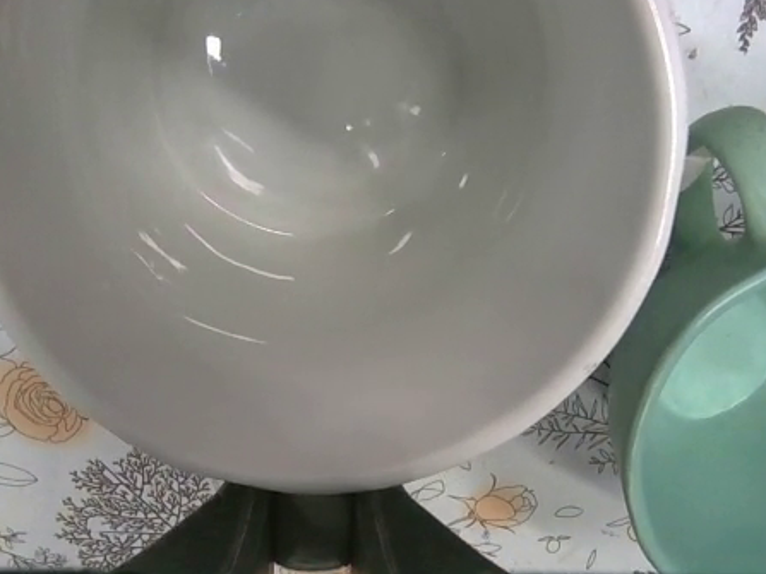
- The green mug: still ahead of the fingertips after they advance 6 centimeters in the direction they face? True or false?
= False
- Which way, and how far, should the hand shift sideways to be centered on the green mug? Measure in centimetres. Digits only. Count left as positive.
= -12.0
